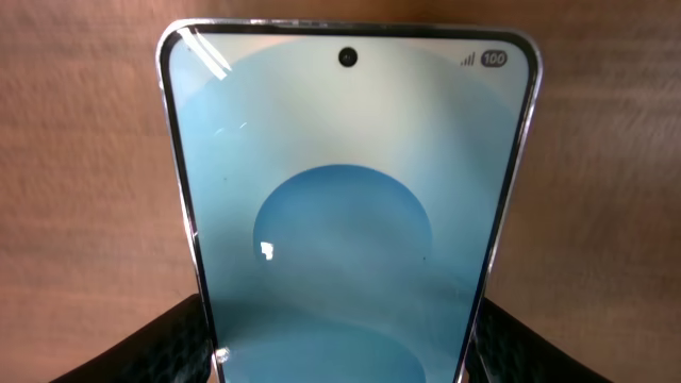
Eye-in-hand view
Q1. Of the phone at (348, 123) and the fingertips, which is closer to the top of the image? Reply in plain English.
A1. The phone at (348, 123) is closer to the top edge than the fingertips.

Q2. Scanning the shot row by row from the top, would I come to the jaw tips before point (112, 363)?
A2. yes

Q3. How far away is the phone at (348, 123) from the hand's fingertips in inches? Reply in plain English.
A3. approx 2.2 inches

